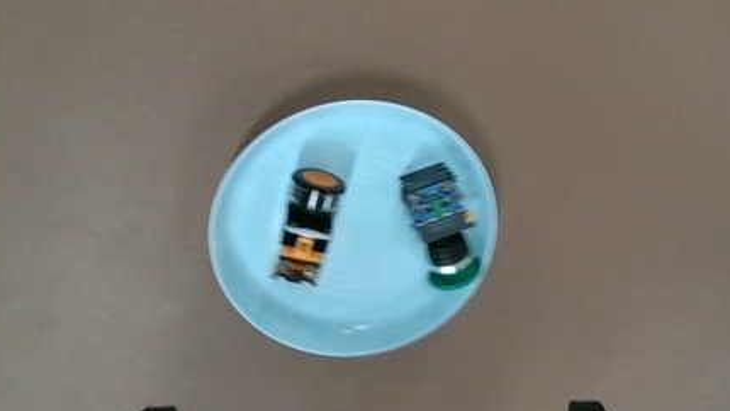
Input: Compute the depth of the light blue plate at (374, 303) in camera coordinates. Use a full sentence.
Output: From the lens, the light blue plate at (374, 303) is about 46.5 cm away.
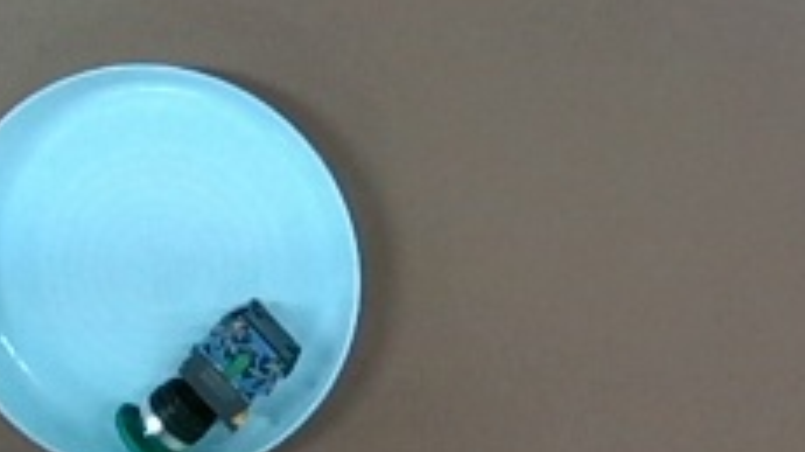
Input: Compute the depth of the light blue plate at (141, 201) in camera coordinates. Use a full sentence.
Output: From the lens, the light blue plate at (141, 201) is about 60.1 cm away.
